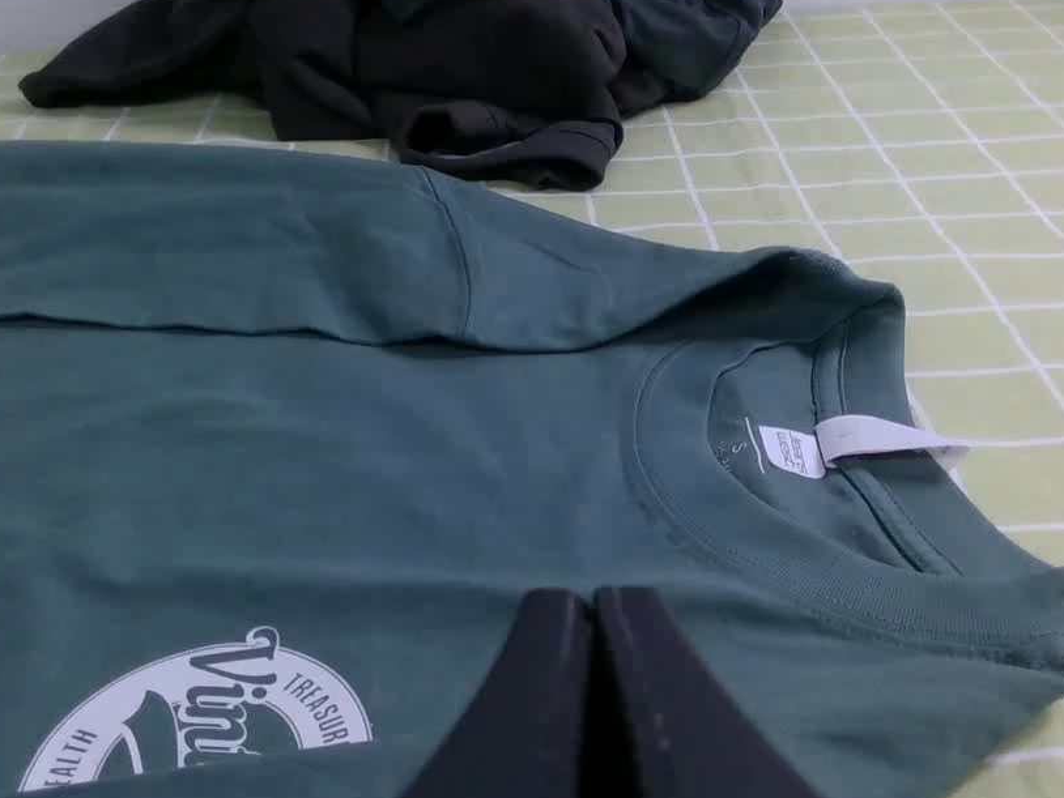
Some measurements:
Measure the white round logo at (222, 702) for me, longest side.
About 70 mm, I think.
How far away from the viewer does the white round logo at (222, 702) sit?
303 mm.
